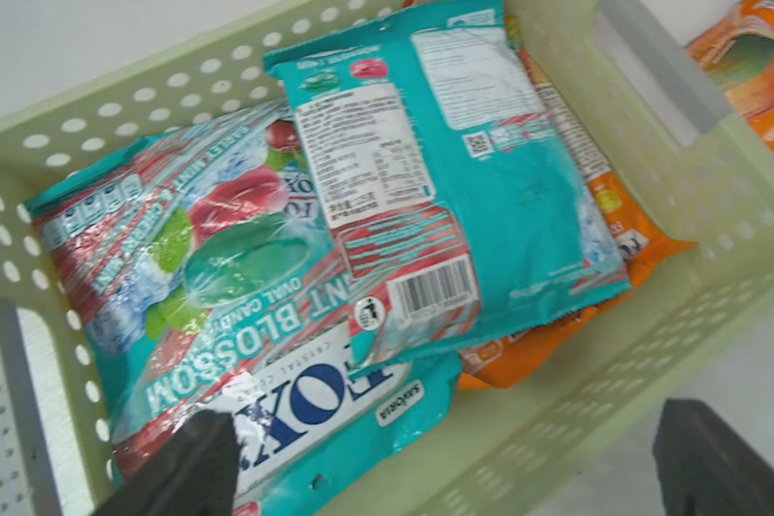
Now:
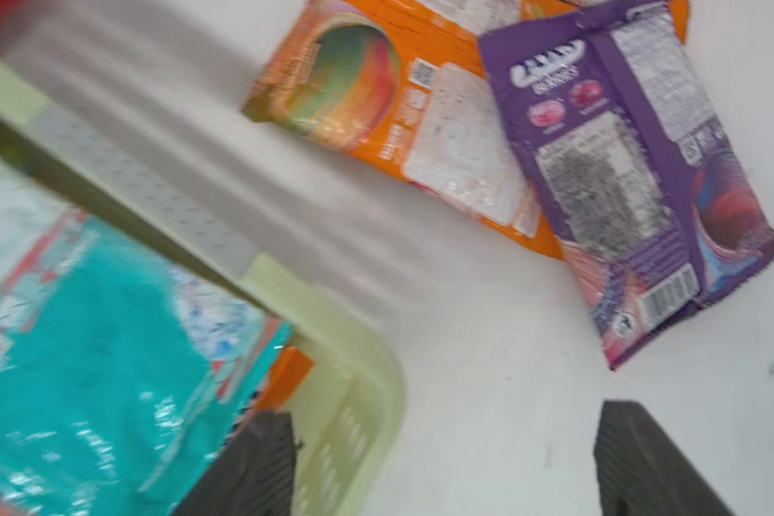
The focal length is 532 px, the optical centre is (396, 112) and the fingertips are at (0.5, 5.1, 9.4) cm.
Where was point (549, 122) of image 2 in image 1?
out of view
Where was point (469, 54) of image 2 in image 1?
out of view
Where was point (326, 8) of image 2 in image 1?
[744, 21]
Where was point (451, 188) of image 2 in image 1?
out of view
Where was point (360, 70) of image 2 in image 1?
[763, 70]
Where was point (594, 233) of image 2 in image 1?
out of view
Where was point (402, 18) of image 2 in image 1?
out of view
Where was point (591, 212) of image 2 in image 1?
out of view
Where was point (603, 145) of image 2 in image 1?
out of view
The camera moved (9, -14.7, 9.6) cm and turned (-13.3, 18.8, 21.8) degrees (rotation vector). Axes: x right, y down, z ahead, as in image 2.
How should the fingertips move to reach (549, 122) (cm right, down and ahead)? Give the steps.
In image 1: out of view, so can't triangulate
Estimated depth ≈ 27.5 cm
Right of the camera = (x - centre x) * depth / focal length = (549 - 396) * 27.5 / 532 = 7.9 cm
Down from the camera = (y - centre y) * depth / focal length = (122 - 112) * 27.5 / 532 = 0.5 cm
Offset = (right, down, depth) - fingertips = (7.9, 0.5, 27.5) - (0.5, 5.1, 9.4) = (7.4, -4.6, 18.1) cm
If I closed now, would that point be between the fingertips? no
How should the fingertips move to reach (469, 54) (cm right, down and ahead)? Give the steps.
In image 1: out of view, so can't triangulate
Estimated depth ≈ 29.6 cm
Right of the camera ≈ 4.0 cm
Down from the camera ≈ -3.0 cm
Offset = (right, down, depth) - fingertips = (4.0, -3.0, 29.6) - (0.5, 5.1, 9.4) = (3.5, -8.1, 20.2) cm
If I closed now, would that point be between the fingertips? no
